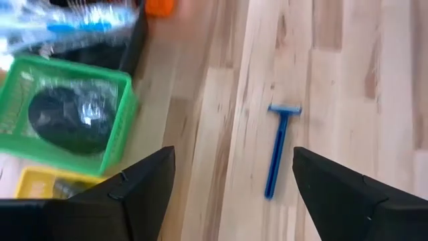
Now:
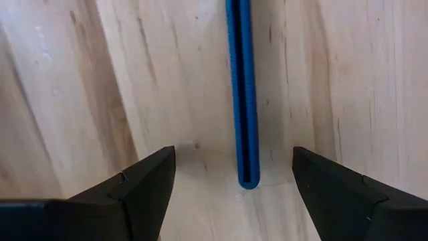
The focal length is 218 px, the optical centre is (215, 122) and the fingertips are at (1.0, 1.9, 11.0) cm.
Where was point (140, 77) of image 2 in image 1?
[239, 146]
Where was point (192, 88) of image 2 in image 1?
[257, 149]
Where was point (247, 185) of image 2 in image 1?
[267, 197]
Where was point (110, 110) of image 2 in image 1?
[222, 155]
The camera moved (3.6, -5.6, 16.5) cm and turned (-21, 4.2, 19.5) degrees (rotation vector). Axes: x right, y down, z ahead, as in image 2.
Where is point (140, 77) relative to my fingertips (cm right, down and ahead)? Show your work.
Match in image 1: (239, 146)
Lens distortion: small
Without the rotation = (239, 146) rotated by (21, -4.2, -19.5) degrees = (217, 59)
Parallax in x = 217 − 140 = 77 px
Pixels from centre = 217 − 215 = 2 px
Depth = (focal length × move right − pixels from centre × move ahead) / parallax = (218 × 3.6 − 2 × 16.5) / 77 = (784.8 − 33) / 77 = 751.8 / 77 = 9.8 cm
Right of the camera = (x − centre x) × depth / focal length = (140 − 215) × 9.8 / 218 = -3.4 cm
Down from the camera = (y − centre y) × depth / focal length = (77 − 122) × 9.8 / 218 = -2.0 cm
Offset = (right, down, depth) − fingertips = (-3.4, -2.0, 9.8) − (1.0, 1.9, 11.0) = (-4.4, -3.9, -1.2) cm
Between the fingers? no
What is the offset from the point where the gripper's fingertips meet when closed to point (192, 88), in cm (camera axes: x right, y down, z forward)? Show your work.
Match in image 1: (257, 149)
Lens distortion: small
Without the rotation = (257, 149) rotated by (21, -4.2, -19.5) degrees = (235, 56)
Parallax in x = 235 − 192 = 43 px
Pixels from centre = 235 − 215 = 20 px
Depth = (focal length × move right − pixels from centre × move ahead) / parallax = (218 × 3.6 − 20 × 16.5) / 43 = (784.8 − 330) / 43 = 454.8 / 43 = 10.6 cm
Right of the camera = (x − centre x) × depth / focal length = (192 − 215) × 10.6 / 218 = -1.1 cm
Down from the camera = (y − centre y) × depth / focal length = (88 − 122) × 10.6 / 218 = -1.7 cm
Offset = (right, down, depth) − fingertips = (-1.1, -1.7, 10.6) − (1.0, 1.9, 11.0) = (-2.1, -3.6, -0.4) cm
Between the fingers? no
